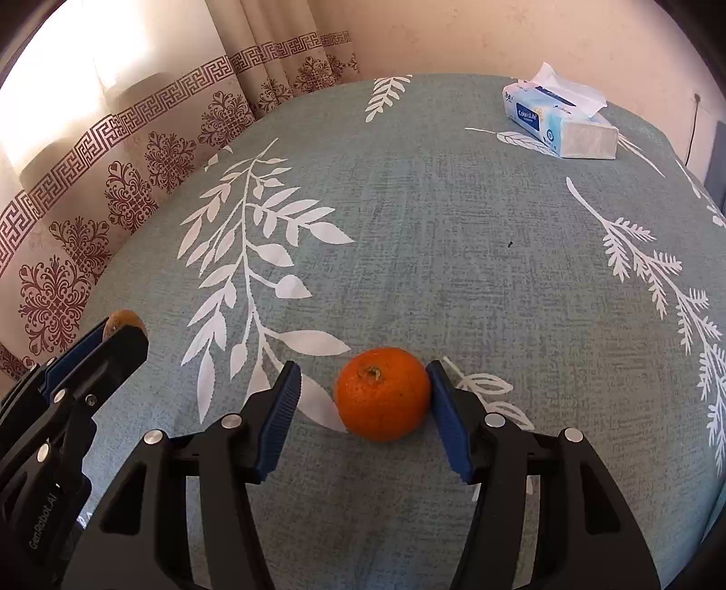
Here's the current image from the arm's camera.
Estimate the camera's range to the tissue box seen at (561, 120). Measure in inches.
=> 7
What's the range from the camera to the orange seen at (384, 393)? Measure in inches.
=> 4
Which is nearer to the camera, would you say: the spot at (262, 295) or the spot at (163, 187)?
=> spot at (262, 295)
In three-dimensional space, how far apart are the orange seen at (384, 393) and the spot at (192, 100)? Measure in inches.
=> 23
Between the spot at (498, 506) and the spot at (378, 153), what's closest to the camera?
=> spot at (498, 506)
